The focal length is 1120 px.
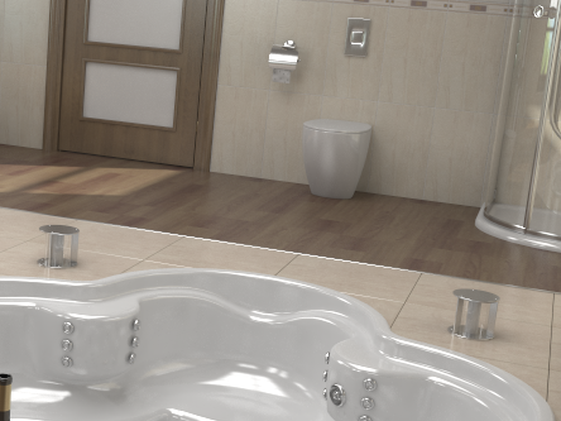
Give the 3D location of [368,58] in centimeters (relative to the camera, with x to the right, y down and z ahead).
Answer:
(47, -82, 617)

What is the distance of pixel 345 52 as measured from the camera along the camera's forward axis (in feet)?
20.3

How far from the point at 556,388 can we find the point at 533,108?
2202 millimetres

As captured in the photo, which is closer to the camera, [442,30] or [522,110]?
[522,110]

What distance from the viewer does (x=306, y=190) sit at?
6.18 m

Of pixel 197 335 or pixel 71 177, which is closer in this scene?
pixel 197 335

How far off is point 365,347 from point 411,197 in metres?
2.65

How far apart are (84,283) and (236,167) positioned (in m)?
2.72

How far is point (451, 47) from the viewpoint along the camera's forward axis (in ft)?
19.9

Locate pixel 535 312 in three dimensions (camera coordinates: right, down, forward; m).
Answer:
(0.90, 0.37, 4.12)

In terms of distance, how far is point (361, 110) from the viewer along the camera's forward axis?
20.4 ft

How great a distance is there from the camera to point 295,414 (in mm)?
3956

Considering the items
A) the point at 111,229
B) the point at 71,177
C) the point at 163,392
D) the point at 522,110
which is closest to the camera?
the point at 163,392

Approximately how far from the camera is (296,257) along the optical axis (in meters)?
4.60

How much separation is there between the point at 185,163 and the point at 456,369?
11.0 ft

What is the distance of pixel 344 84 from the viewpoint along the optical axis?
6.22 meters

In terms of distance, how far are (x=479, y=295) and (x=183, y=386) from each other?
1.11 metres

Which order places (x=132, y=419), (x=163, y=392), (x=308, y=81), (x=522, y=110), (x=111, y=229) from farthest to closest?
1. (x=308, y=81)
2. (x=522, y=110)
3. (x=111, y=229)
4. (x=163, y=392)
5. (x=132, y=419)

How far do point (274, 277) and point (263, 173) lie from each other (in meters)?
2.30

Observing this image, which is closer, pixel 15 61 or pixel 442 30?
pixel 442 30

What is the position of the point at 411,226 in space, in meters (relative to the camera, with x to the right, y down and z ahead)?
(0.62, 0.08, 5.45)

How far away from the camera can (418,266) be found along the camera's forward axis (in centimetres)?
466

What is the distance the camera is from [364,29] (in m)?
6.14
